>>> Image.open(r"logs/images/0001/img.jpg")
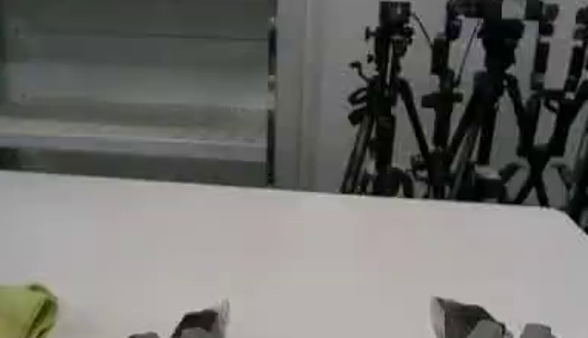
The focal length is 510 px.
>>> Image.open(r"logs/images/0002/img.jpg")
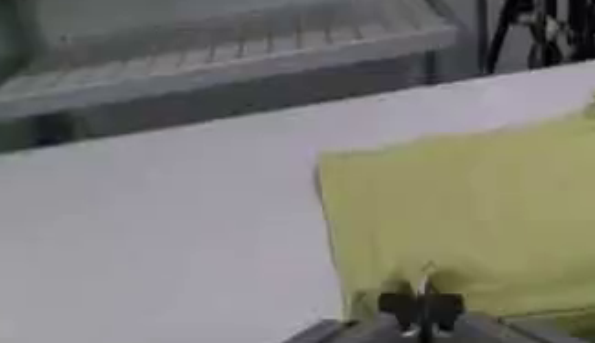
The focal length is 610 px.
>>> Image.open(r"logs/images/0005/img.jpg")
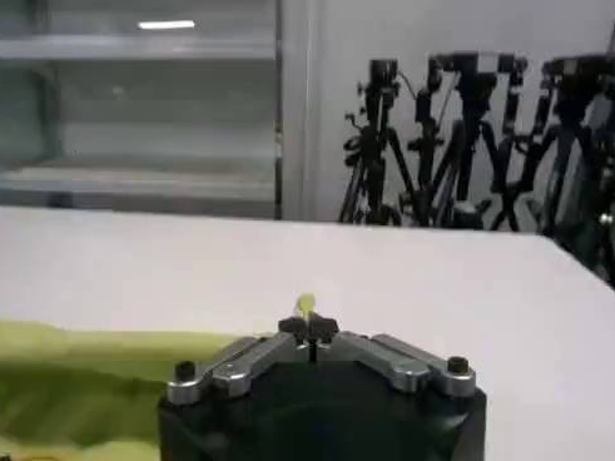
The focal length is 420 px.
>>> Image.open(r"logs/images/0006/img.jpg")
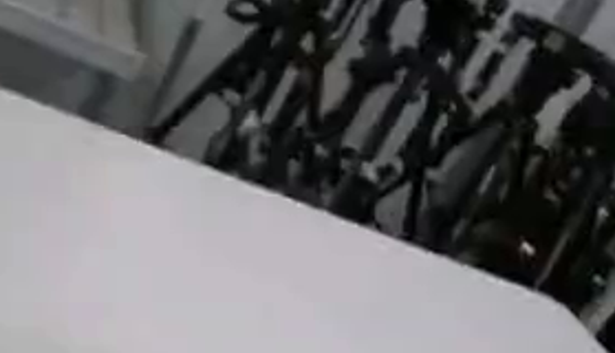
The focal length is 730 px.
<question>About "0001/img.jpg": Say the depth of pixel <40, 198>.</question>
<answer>It's about 0.67 meters away.</answer>
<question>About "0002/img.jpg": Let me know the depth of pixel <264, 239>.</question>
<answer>Estimated at 0.46 meters.</answer>
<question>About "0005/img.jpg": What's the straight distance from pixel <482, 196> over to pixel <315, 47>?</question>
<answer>roughly 0.79 meters</answer>
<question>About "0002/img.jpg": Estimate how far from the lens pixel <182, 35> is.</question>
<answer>Looks like 1.35 meters.</answer>
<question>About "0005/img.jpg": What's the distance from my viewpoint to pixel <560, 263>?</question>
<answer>The camera is 0.53 meters from pixel <560, 263>.</answer>
